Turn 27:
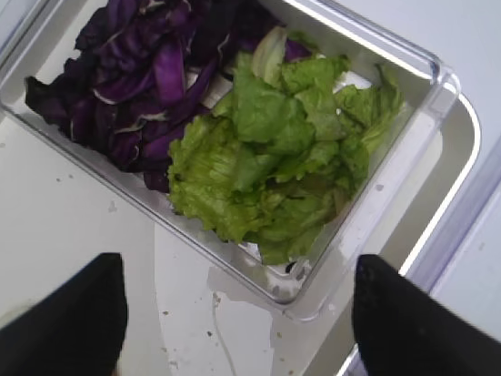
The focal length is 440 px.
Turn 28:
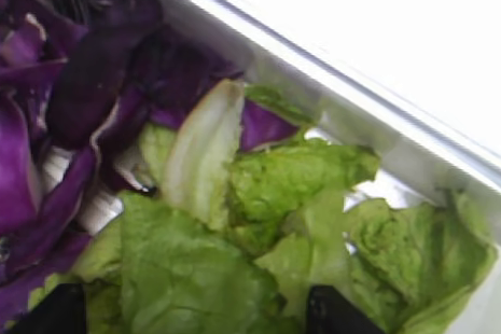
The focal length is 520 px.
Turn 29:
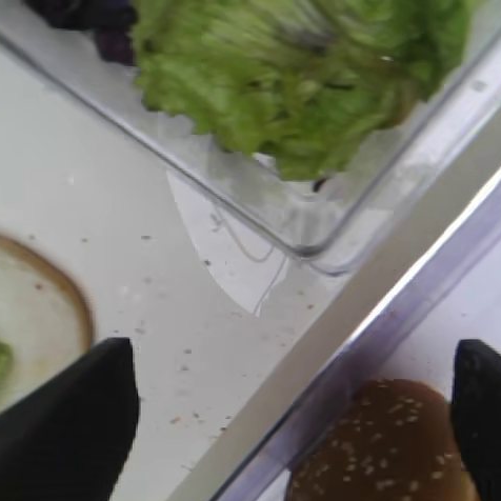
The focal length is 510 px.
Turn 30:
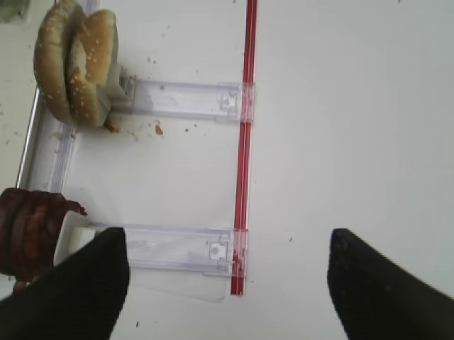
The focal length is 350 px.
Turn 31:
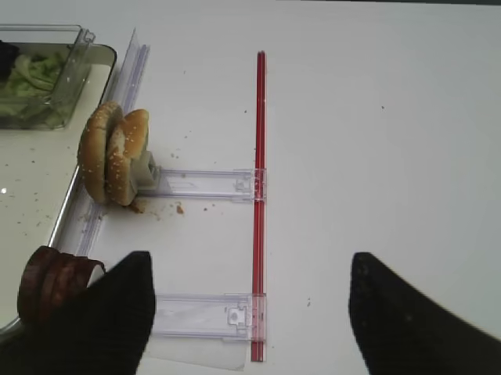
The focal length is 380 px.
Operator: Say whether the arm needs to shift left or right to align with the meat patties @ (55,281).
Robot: left
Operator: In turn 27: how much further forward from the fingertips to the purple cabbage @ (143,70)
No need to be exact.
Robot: 0.16 metres
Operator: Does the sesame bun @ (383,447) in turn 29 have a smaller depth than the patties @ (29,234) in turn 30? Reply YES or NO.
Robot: YES
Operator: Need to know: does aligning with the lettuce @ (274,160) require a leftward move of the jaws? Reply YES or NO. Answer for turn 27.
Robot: NO
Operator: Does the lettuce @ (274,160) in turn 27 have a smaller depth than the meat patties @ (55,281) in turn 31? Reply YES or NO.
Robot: YES
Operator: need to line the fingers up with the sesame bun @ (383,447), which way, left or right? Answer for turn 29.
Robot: right
